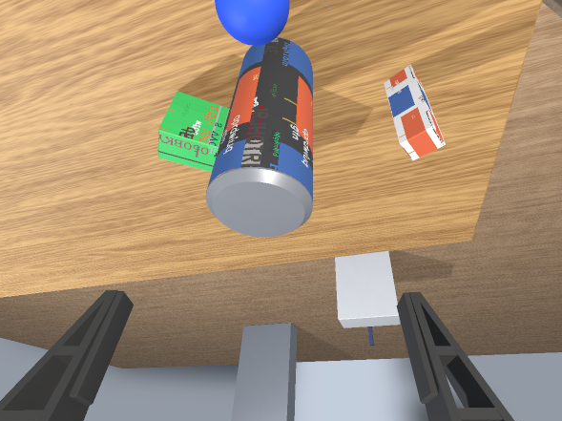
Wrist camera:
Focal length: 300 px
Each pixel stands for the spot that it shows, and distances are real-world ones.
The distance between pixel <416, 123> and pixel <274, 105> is 0.091 m.
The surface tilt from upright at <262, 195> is 90 deg.
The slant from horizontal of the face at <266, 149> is 90 deg.
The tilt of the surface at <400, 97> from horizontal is 90 deg.
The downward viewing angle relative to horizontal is 37 deg.
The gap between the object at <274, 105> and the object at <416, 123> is 0.055 m.
